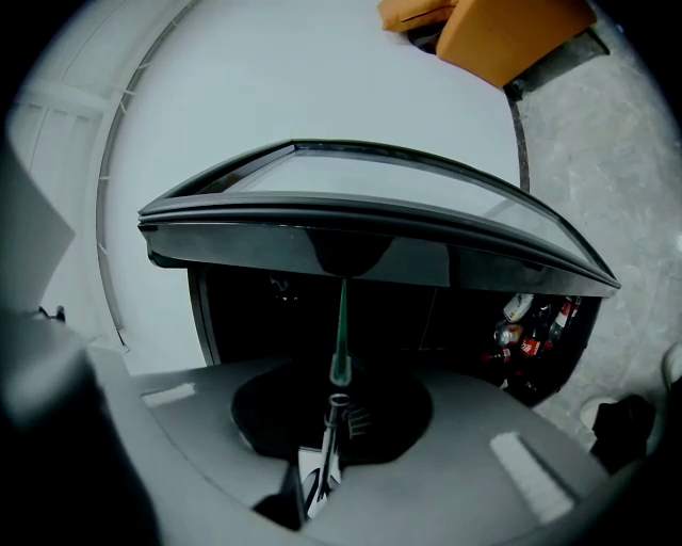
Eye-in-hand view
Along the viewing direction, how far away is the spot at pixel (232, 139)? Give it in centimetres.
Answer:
Approx. 43.7 cm.
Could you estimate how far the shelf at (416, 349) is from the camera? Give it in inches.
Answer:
Approx. 18.7 in.
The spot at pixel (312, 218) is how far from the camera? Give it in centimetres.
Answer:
Approx. 7.3 cm.
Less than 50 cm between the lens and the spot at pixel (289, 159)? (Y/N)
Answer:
Y.
